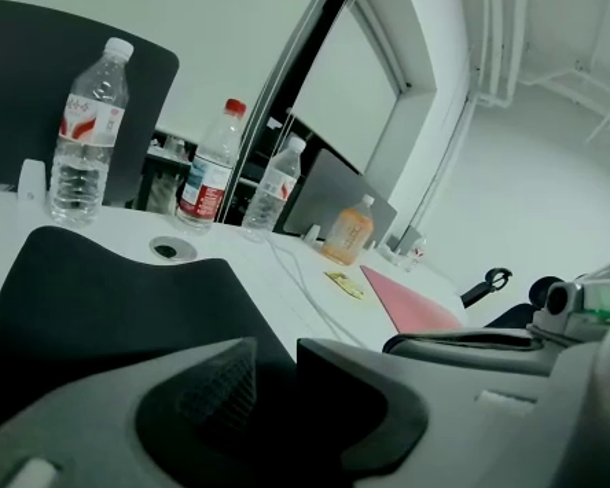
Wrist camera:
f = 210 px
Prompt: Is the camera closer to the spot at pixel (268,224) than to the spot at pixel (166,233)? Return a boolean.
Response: False

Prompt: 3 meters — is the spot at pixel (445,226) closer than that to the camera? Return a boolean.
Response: True

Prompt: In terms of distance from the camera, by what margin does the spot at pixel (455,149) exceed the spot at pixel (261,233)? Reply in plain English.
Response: Something like 1.413 meters.

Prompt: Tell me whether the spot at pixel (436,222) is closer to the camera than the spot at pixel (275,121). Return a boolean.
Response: False

